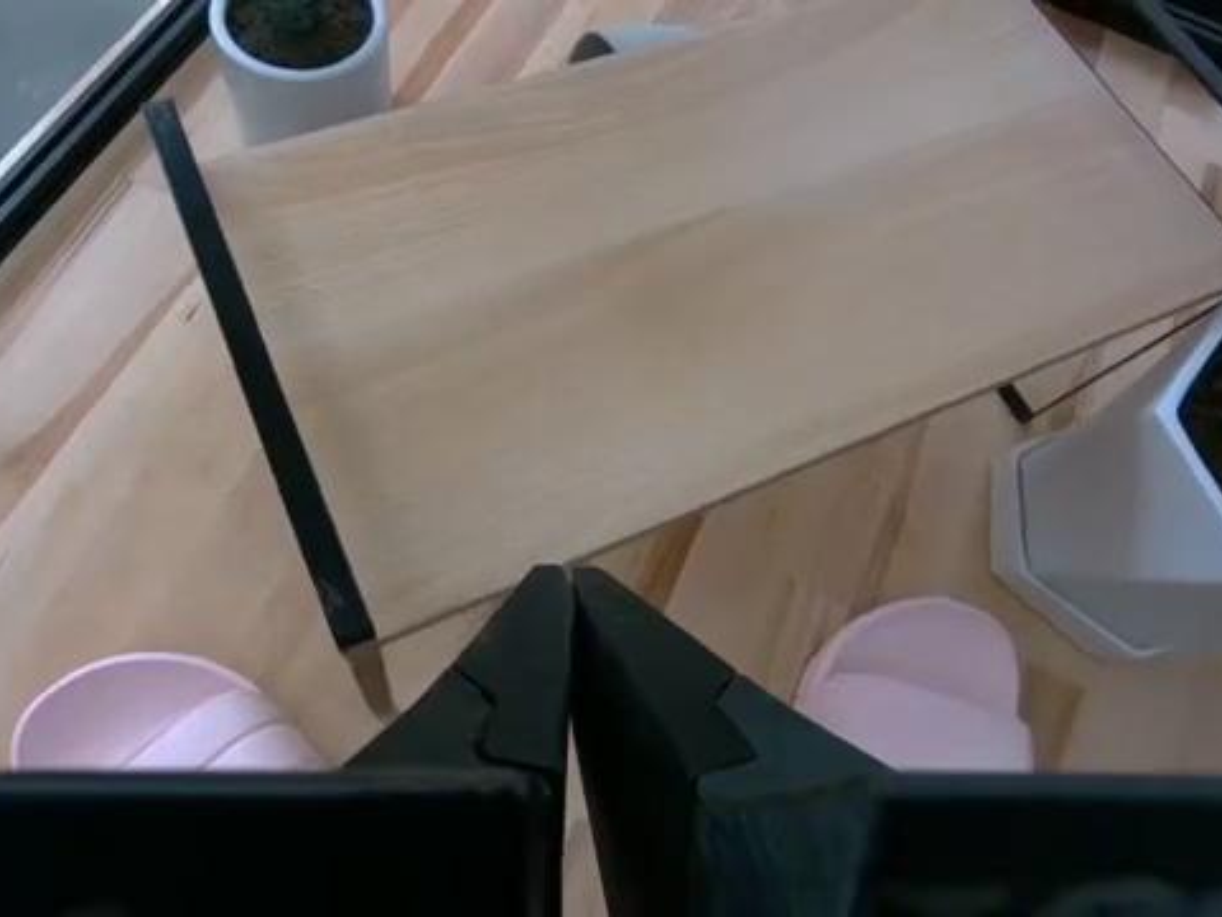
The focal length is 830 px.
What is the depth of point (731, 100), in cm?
34.6
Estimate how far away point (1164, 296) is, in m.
0.332
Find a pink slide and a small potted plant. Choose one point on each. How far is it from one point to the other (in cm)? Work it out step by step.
Pink slide: at (912, 678), depth ≈ 39.4 cm
Small potted plant: at (301, 47), depth ≈ 43.3 cm
Gap in the image plane ≈ 44.4 cm
Depth gap = 43.3 − 39.4 = 3.9 cm
Total distance = √(gap in the image plane² + depth gap²) = √(44.4² + 3.9²) = 44.6 cm
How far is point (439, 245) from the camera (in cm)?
30.8
